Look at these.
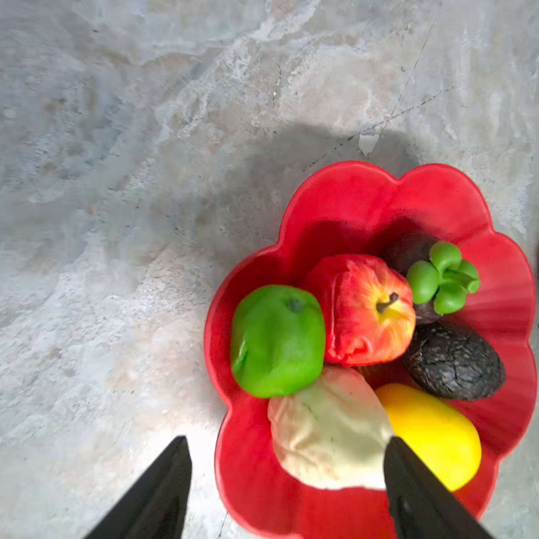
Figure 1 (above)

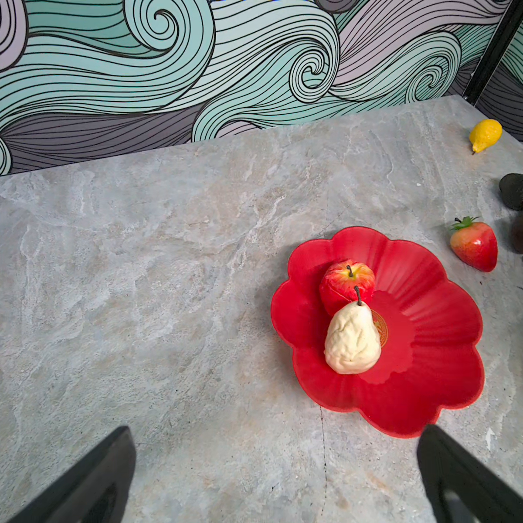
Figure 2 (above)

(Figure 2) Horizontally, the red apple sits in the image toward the right.
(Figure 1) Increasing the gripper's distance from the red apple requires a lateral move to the left.
